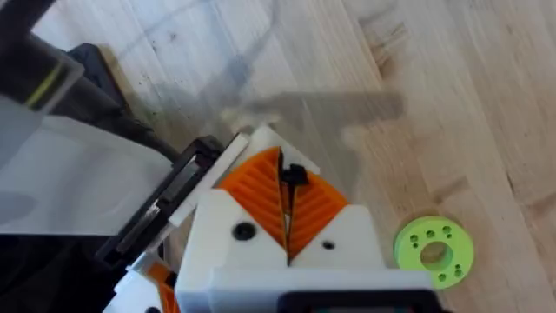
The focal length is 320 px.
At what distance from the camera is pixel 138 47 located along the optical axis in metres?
0.38

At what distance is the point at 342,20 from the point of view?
14.09 inches

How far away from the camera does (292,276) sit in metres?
0.11

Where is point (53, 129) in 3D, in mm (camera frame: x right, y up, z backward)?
(-95, 9, -132)

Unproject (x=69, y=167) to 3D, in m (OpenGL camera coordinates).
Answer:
(-0.097, -0.007, -0.145)

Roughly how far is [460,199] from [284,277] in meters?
0.35

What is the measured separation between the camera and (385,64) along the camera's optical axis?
0.36 meters

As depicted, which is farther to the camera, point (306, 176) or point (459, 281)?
point (459, 281)

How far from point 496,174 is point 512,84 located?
104mm

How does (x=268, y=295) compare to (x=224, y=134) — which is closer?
(x=268, y=295)

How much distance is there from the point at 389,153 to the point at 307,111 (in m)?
0.11

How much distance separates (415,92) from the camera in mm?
367

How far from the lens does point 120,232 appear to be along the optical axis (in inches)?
7.52

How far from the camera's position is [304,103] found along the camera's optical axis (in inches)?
14.75

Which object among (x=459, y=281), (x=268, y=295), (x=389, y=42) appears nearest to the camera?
(x=268, y=295)

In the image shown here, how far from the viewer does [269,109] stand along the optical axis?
1.240 ft

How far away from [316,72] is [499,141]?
0.749ft

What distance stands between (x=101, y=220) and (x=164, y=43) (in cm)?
26.0

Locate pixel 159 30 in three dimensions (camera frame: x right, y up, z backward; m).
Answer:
(-0.142, 0.141, -0.370)

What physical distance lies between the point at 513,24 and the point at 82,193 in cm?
43.4

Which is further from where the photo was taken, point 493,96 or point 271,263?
point 493,96

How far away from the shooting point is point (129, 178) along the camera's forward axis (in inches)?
6.93

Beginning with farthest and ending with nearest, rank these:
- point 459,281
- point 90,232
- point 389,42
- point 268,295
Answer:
point 459,281
point 389,42
point 90,232
point 268,295
